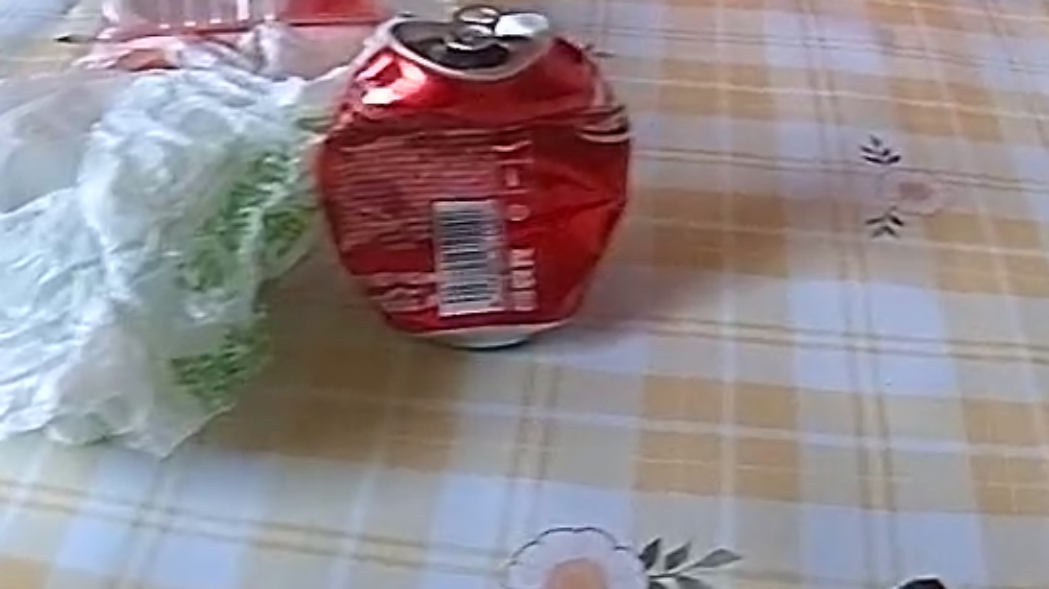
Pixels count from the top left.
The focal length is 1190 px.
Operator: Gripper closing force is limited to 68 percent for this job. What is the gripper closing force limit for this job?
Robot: The gripper closing force is limited to 68 percent.
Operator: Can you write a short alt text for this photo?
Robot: A crushed red drink can beside a crumpled white and green plastic bag on a checked, flowered tablecloth.
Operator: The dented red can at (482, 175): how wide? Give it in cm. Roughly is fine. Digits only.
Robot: 10
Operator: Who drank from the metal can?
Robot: The photo doesn't show who drank from it, so I can't tell.
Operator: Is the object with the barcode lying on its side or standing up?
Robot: Standing up
